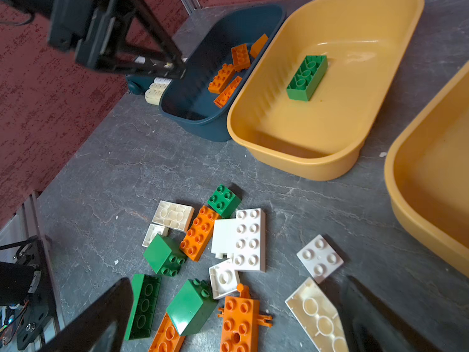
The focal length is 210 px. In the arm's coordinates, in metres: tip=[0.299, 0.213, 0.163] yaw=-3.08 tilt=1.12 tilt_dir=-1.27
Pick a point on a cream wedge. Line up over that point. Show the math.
Cream wedge: at (317, 316)
Where the gripper would land: (294, 311)
Gap right in the picture ~ 0.018 m
Gap up in the picture ~ -0.003 m
Picture right, in the arm's axes = (cos(yaw), sin(yaw)) = (cos(-3.08), sin(-3.08)) = (-0.998, -0.062)
Picture up, in the arm's axes = (-sin(yaw), cos(yaw)) = (0.062, -0.998)
Move = gap right * picture right + gap up * picture up = 0.018 * (-0.998, -0.062) + (-0.003) * (0.062, -0.998) = (-0.018, 0.002) m
New position = tip + move = (0.299, 0.213) + (-0.018, 0.002) = (0.281, 0.215) m
Distance to move = sqrt((-0.018)**2 + 0.002**2) = 0.018 m
Already lined up (within 0.02 m)? 0.018 < 0.02, so yes
